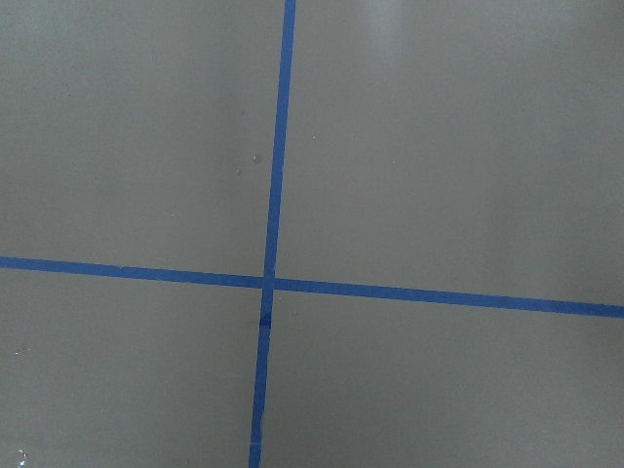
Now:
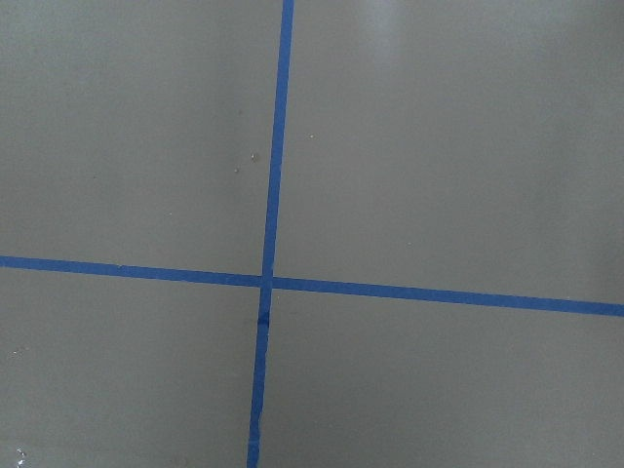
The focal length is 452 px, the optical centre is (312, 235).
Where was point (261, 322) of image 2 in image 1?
[263, 323]
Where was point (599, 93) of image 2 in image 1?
[601, 94]
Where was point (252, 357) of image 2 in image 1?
[253, 358]
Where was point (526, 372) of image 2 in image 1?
[528, 374]
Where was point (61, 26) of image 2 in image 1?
[63, 27]
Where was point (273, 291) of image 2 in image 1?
[275, 292]
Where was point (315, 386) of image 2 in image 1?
[316, 387]
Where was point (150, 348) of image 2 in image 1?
[152, 349]
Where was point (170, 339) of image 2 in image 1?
[171, 340]
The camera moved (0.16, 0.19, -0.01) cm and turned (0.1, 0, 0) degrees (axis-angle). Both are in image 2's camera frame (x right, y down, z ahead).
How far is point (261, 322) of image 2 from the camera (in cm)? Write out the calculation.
Same point in image 1: (263, 323)
Lens distortion: small
With the camera's turn undone = (263, 323) rotated by (-0.1, 0, 0) degrees = (263, 324)
Disparity in x = 263 - 261 = 2 px, too small to triangulate
Depth ~ 39.1 cm
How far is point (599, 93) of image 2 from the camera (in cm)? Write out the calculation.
Same point in image 1: (601, 94)
Lens distortion: small
With the camera's turn undone = (601, 94) rotated by (-0.1, 0, 0) degrees = (601, 95)
Disparity in x = 601 - 599 = 2 px, too small to triangulate
Depth ~ 37.8 cm
